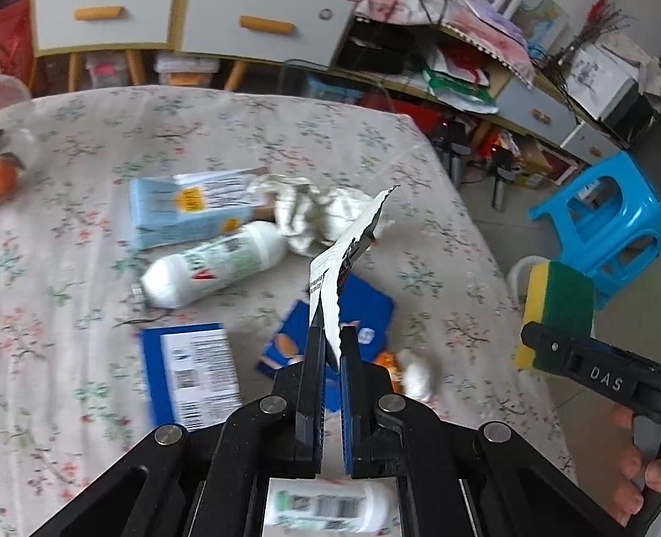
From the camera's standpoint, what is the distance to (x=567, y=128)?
3.324 feet

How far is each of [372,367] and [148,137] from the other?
32.1 cm

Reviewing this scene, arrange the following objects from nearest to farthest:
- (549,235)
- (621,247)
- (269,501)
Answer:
(269,501) < (621,247) < (549,235)

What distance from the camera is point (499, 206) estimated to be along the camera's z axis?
3.334 ft

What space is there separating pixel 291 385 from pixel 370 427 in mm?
25

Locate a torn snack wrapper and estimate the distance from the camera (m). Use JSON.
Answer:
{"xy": [343, 259], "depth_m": 0.133}

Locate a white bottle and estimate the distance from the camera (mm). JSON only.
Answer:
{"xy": [216, 270], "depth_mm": 222}

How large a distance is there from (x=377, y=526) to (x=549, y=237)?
125.5 centimetres

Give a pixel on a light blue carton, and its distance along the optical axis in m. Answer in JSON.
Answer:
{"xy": [189, 204], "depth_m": 0.236}

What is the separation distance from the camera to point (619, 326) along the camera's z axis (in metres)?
1.03

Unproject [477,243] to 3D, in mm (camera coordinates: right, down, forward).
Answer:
(177, -28, 380)

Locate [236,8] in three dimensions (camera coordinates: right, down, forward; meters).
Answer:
(-0.201, -0.545, 0.539)

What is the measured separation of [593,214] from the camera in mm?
1069

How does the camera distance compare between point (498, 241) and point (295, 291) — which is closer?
point (295, 291)

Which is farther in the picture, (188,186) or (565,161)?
(565,161)

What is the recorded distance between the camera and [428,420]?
67 millimetres

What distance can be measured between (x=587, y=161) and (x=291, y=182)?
5.333 feet

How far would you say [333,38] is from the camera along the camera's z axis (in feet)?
2.13

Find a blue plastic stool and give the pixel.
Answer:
(608, 221)

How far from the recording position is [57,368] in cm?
16.9

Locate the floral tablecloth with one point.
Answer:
[40,293]

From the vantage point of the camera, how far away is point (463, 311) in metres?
0.32
